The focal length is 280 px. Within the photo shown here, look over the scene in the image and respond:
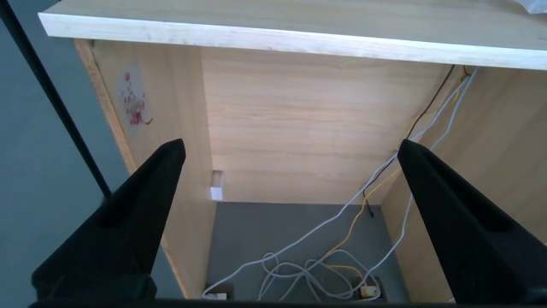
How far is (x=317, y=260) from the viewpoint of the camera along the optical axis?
115.9cm

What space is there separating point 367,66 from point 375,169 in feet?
1.590

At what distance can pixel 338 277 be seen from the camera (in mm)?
1125

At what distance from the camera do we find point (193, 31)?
0.198m

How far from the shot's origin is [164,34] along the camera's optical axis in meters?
0.199

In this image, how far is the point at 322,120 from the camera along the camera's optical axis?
3.173 ft

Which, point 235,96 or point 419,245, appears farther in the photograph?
point 419,245

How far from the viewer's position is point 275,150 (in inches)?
41.71

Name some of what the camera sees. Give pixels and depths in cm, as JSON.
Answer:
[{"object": "counter", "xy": [257, 38], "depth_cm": 20.1}]

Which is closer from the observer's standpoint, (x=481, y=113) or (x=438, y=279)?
(x=481, y=113)

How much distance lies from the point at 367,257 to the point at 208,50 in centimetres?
99.0

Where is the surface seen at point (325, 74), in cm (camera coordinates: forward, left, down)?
(84.3, -14.5, -25.5)

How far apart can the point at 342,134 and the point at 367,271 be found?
56.6 cm

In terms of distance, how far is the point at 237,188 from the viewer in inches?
47.87

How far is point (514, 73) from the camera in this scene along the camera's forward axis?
0.712m

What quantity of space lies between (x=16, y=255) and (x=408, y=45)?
1.399m

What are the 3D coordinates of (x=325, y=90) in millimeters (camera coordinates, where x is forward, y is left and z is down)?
(881, -151, -218)

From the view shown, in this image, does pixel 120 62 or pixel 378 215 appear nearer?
pixel 120 62
